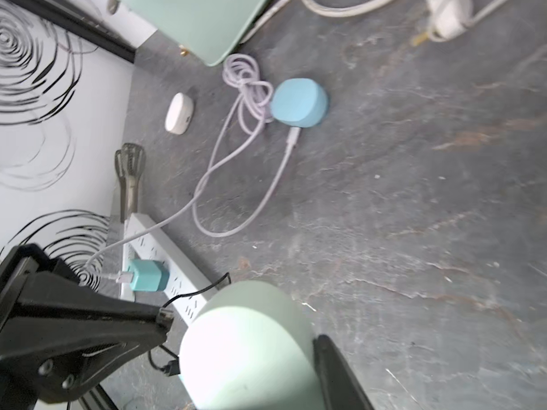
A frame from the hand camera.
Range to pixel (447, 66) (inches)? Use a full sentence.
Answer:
The distance from the camera to pixel (447, 66) is 10.2 in.
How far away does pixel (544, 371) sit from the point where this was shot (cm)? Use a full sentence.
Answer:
Pixel (544, 371) sits 19.1 cm from the camera.
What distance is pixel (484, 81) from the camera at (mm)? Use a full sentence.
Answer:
Pixel (484, 81) sits 241 mm from the camera.
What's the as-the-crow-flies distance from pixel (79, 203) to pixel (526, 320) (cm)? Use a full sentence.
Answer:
A string stretched from pixel (79, 203) to pixel (526, 320) would measure 81.9 cm.
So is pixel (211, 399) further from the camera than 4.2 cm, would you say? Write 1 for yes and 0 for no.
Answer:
1
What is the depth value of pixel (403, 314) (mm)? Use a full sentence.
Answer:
The range from the camera to pixel (403, 314) is 239 mm.
